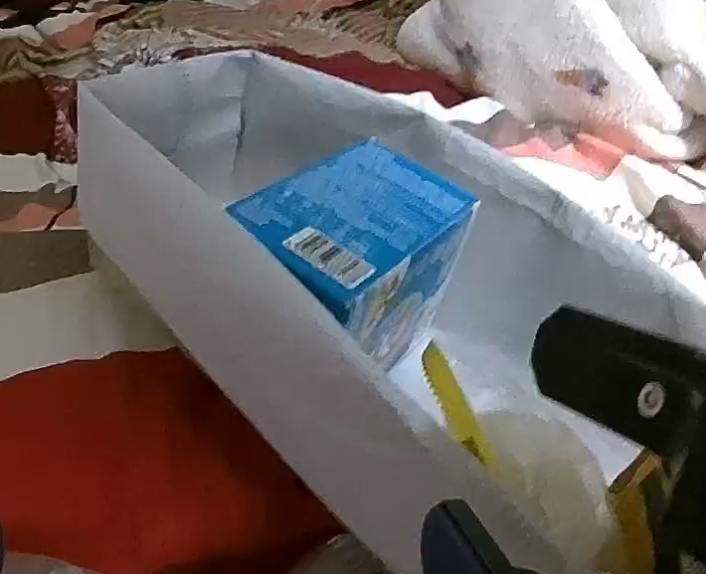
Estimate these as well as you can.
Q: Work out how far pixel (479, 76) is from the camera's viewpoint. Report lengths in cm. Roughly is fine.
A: Its depth is about 56 cm.
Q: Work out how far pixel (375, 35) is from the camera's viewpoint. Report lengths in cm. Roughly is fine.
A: Its depth is about 75 cm.
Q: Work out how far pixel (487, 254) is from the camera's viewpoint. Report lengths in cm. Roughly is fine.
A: Its depth is about 28 cm.
